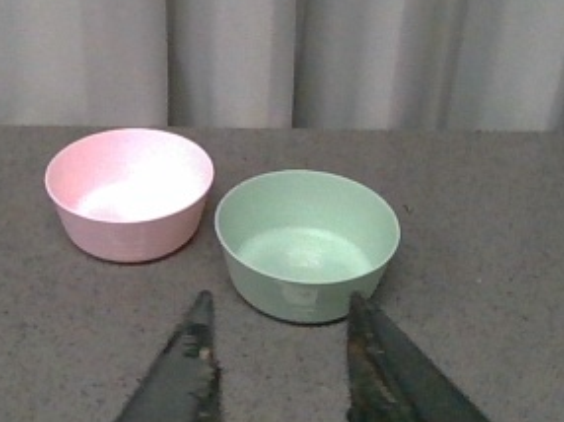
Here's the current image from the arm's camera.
- the spot at (16,324) depth from viewpoint (millimeters): 489
- camera-to-spot at (154,93) distance (millimeters): 699
- estimated depth of the spot at (20,251) (millimeters): 549
- the spot at (16,273) to the spot at (391,391) depth separation (millimeters): 441
- Distance (the spot at (233,176), the spot at (391,391)) (millimeters): 565
- the spot at (233,176) z-depth (millimeters): 649
